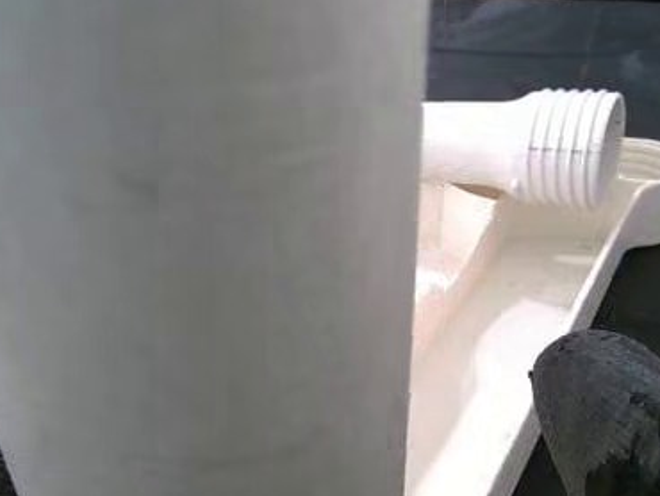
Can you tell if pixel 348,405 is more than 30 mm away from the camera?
yes
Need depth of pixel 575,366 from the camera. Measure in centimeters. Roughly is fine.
That's 9 cm.
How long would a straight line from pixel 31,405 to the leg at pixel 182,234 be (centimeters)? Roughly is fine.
Somewhere around 2 cm.
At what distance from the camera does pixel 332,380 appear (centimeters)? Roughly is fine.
Depth: 6 cm.
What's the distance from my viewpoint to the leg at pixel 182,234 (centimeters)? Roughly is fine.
The leg at pixel 182,234 sits about 5 cm away.
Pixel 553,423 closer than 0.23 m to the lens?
yes
